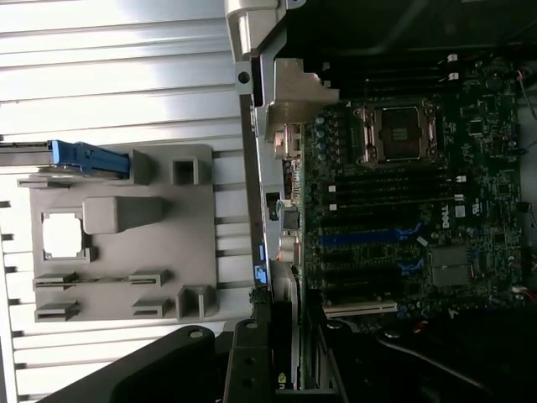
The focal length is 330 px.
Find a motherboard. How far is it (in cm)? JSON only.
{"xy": [411, 232], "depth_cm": 37.3}
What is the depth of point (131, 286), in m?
0.394
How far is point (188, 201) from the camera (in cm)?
39.5
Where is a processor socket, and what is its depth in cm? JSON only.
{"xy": [399, 130], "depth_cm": 37.8}
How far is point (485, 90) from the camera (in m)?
0.382
